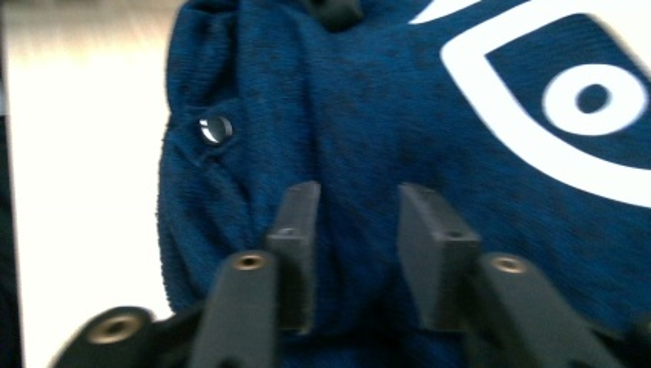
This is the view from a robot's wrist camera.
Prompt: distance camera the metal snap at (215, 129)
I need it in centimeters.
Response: The camera is 14.5 cm from the metal snap at (215, 129).

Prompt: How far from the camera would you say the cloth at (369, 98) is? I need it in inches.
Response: Depth: 5.8 in.

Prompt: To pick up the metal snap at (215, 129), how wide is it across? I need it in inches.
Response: Around 0.5 in across.

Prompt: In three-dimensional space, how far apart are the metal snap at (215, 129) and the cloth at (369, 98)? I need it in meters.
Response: 0.068 m

